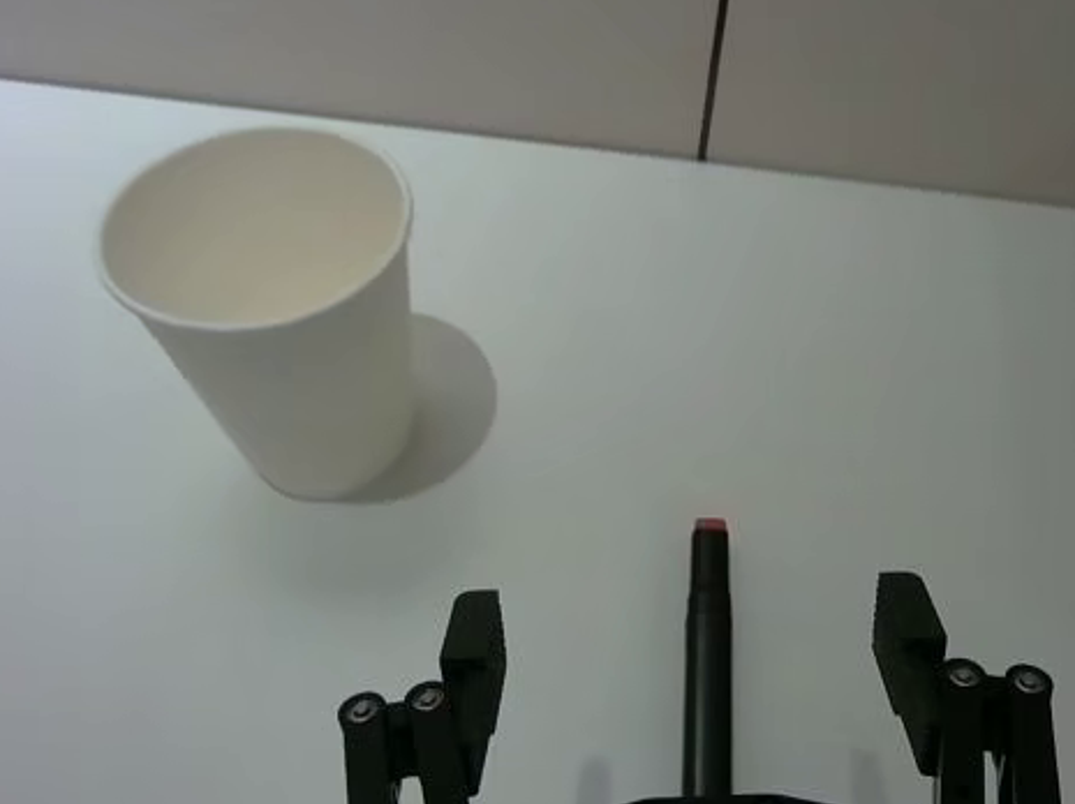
Q: how wide would u say the cup is
Measure in meters.
A: around 0.075 m
Q: How long is the cup physically? Measure in meters.
A: around 0.117 m
